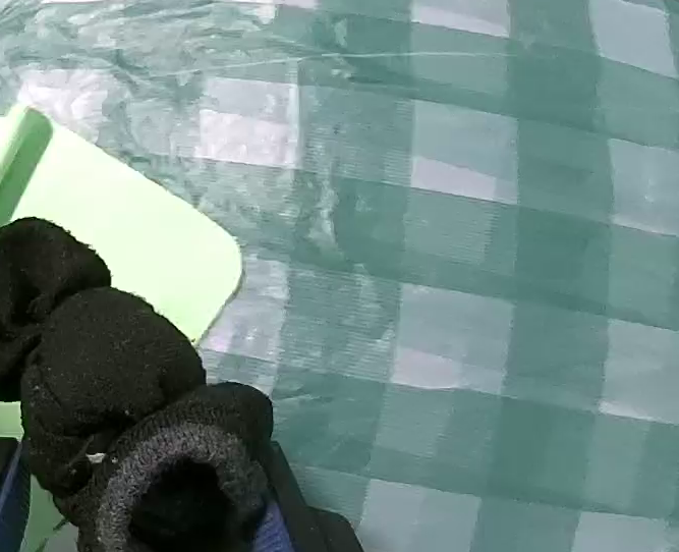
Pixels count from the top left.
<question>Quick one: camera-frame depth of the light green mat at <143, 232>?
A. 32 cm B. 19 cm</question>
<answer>B. 19 cm</answer>
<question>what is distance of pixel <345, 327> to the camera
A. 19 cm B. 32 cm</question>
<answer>A. 19 cm</answer>
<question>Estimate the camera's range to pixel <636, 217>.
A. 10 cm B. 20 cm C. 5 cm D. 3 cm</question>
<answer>B. 20 cm</answer>
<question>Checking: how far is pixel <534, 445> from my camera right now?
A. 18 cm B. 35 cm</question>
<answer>A. 18 cm</answer>
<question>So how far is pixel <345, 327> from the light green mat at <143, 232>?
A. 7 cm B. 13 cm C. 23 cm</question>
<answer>A. 7 cm</answer>
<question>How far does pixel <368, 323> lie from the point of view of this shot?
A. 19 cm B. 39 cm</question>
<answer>A. 19 cm</answer>
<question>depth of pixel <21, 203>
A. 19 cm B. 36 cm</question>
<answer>A. 19 cm</answer>
